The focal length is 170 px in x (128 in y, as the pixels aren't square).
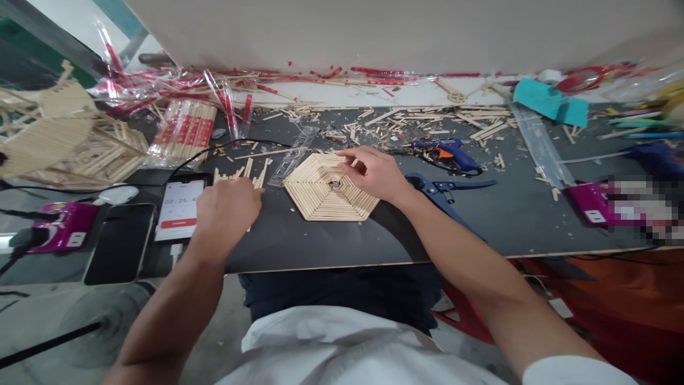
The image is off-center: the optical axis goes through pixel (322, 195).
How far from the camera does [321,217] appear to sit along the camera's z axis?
0.30 m

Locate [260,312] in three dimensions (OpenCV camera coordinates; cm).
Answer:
(-13.2, 33.3, 36.3)

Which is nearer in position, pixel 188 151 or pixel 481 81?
pixel 188 151

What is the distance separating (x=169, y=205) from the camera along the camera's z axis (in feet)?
0.95

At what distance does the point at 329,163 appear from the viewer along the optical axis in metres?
0.34

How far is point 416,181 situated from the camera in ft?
1.09

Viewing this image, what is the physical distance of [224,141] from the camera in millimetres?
360

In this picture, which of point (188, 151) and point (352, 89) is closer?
point (188, 151)

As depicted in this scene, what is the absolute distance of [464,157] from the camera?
0.33 meters

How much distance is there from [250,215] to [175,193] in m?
0.18

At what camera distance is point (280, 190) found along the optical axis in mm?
326

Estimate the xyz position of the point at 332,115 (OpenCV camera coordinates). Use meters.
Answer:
(0.023, -0.248, 0.405)

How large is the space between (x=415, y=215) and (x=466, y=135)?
317 millimetres

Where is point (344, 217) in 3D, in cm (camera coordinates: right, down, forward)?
(3.9, 5.2, 29.8)

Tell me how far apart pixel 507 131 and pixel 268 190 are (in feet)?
1.88

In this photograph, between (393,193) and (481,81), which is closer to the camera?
(393,193)

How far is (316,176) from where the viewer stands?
32.6 centimetres

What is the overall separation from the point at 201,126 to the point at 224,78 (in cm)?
15.4

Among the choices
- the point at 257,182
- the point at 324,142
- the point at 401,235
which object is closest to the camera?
the point at 401,235

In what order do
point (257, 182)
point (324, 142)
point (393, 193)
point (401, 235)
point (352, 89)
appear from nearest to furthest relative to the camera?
point (393, 193), point (401, 235), point (257, 182), point (324, 142), point (352, 89)

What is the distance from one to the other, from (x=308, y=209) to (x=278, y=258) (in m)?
0.11

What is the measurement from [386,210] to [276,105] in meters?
0.41

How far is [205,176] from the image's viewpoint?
32.7 cm
